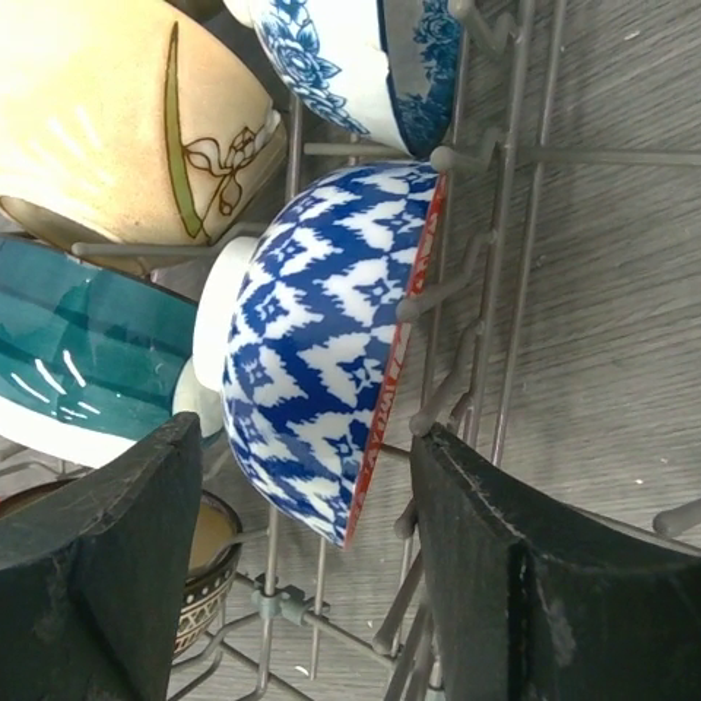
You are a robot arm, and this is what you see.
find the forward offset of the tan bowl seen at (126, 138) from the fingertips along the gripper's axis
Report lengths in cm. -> 8.9
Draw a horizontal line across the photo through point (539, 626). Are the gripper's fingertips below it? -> no
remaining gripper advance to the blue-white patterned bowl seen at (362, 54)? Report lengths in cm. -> 5.7
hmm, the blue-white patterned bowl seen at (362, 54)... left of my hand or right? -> right
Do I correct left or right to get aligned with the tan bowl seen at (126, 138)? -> left
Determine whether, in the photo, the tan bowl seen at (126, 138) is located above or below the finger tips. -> above
